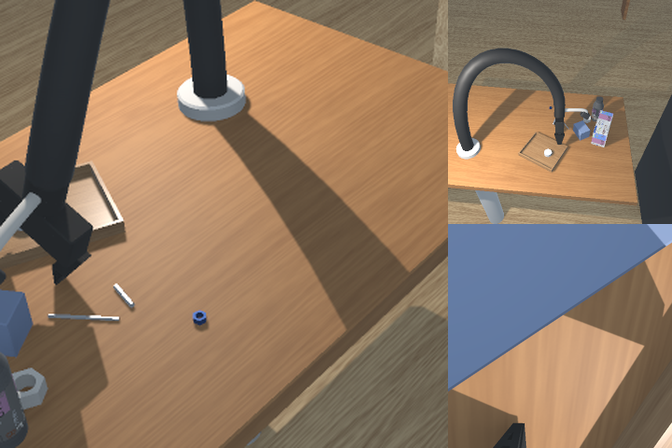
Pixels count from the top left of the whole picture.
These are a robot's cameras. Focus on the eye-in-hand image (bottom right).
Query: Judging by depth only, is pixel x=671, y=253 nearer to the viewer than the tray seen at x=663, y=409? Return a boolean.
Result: True
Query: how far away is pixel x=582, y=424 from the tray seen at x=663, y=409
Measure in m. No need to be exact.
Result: Approximately 0.03 m.
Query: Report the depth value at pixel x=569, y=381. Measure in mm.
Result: Approximately 123 mm.
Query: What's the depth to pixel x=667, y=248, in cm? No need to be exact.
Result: Approximately 11 cm.
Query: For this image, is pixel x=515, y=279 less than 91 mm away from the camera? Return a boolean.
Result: True
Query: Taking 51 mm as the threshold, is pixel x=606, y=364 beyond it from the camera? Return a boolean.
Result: True
